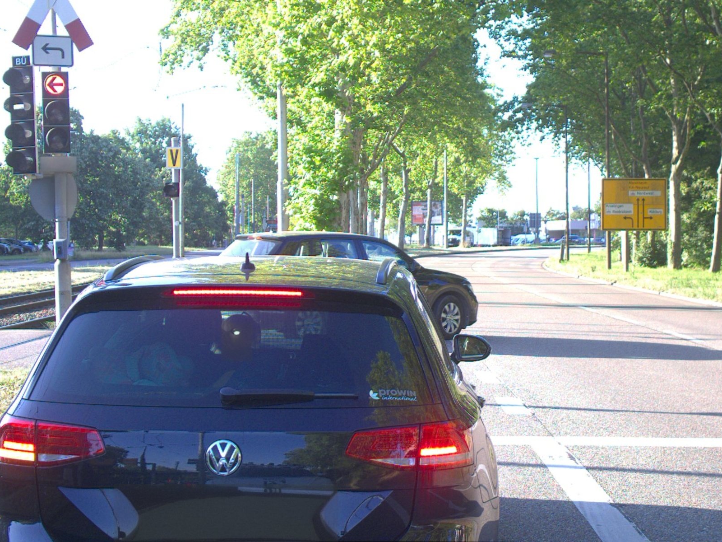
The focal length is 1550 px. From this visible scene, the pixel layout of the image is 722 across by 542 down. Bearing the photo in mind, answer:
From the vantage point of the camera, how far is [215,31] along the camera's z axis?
63.1 meters

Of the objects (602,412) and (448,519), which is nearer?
(448,519)

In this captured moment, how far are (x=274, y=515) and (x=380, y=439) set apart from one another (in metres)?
0.40

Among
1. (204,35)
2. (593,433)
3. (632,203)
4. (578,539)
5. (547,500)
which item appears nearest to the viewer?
(578,539)

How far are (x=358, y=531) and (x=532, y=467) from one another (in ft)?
19.4

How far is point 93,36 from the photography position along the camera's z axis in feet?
51.1

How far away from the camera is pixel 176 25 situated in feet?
205

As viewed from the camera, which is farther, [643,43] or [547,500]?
[643,43]

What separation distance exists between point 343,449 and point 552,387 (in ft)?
38.2

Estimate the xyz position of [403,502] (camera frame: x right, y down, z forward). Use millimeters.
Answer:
(129, 704, 4732)

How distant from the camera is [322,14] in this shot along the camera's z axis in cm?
3707

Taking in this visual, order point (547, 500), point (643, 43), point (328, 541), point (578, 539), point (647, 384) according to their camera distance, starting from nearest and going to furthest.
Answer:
1. point (328, 541)
2. point (578, 539)
3. point (547, 500)
4. point (647, 384)
5. point (643, 43)

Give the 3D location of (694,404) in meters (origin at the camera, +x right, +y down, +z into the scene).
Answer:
(3.17, 1.27, 14.69)

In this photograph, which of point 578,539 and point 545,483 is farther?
point 545,483

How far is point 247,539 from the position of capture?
4711 millimetres

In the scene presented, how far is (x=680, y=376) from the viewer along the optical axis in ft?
59.0

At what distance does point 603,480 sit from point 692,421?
11.9ft

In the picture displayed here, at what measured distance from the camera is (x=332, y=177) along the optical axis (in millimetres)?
40539

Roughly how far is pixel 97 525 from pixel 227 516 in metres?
0.41

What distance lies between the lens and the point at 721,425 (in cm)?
1305

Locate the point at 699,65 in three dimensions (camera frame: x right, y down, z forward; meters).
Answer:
(13.89, -8.38, 63.30)

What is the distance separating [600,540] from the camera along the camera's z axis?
8.06 meters

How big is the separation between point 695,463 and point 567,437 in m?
1.52
